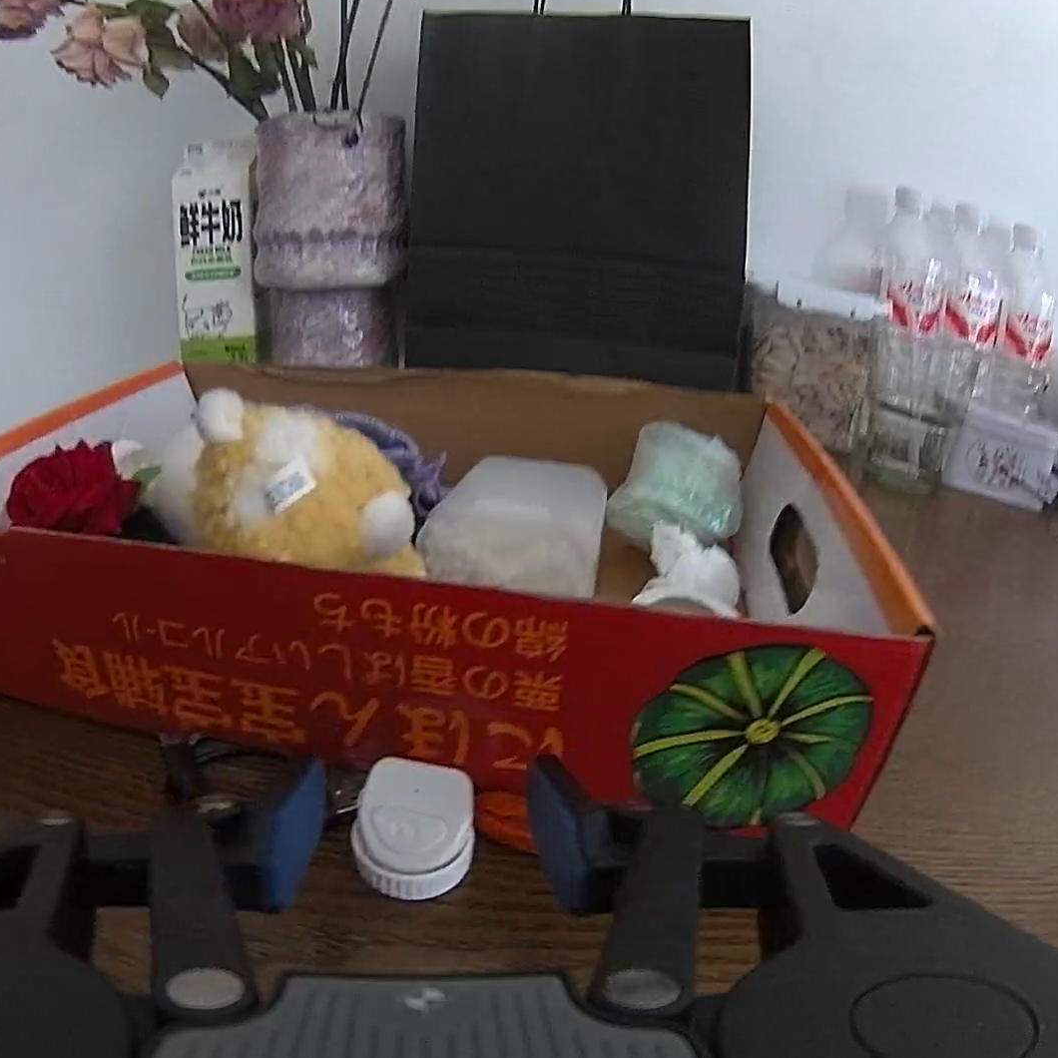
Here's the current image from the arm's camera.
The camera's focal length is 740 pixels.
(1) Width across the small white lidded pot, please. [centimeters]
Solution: 2.9 centimetres
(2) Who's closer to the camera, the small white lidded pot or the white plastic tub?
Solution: The small white lidded pot
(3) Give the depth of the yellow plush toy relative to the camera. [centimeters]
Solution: 17.3 centimetres
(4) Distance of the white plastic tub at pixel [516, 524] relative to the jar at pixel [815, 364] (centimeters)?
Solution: 36.9 centimetres
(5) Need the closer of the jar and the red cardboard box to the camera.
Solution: The red cardboard box
